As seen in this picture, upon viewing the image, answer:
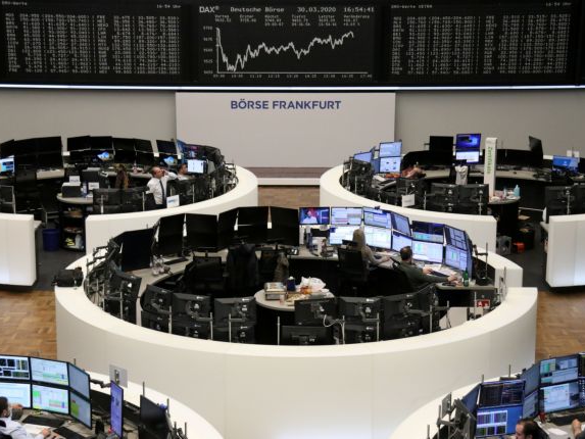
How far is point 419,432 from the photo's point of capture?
7.56 meters

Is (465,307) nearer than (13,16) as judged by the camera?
Yes

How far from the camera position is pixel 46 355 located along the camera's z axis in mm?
11219

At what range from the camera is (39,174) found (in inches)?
668

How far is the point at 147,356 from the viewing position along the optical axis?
8952mm

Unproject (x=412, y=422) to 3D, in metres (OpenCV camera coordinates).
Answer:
(0.90, 1.52, 7.71)

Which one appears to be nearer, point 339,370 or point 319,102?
point 339,370

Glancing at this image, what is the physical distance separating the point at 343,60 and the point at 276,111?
1588 mm

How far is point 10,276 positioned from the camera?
1343 centimetres

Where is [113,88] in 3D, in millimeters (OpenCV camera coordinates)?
(-3313, -2433, 19133)

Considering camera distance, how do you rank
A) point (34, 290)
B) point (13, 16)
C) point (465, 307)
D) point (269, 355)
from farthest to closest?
point (13, 16) → point (34, 290) → point (465, 307) → point (269, 355)

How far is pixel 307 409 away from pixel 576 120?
1265 cm

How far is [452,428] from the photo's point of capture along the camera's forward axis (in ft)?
23.9

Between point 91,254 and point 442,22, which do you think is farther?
point 442,22

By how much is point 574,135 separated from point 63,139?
384 inches

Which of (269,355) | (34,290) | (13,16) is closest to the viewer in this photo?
(269,355)

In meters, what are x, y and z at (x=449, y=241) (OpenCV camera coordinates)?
(1.80, 0.25, 11.75)

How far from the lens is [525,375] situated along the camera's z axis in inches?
308

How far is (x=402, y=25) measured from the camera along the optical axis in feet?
61.6

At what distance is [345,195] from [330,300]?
5.19 metres

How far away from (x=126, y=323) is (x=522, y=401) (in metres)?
3.68

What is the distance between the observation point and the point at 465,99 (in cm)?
1945

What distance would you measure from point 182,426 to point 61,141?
36.9ft
